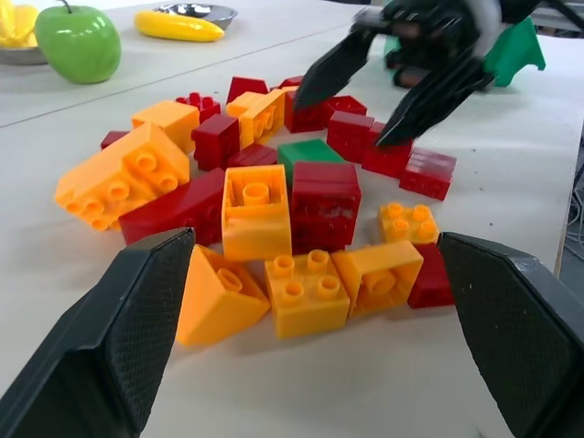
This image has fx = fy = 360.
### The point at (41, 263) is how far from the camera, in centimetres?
18.4

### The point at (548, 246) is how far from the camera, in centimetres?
21.4

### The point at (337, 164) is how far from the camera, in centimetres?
18.8

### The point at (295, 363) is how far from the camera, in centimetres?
14.9

